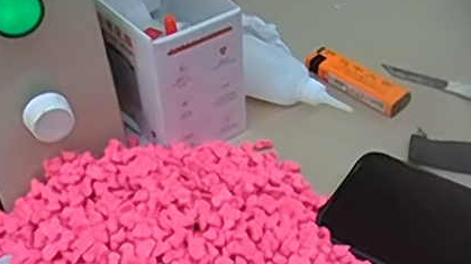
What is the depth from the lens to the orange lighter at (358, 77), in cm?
49.7
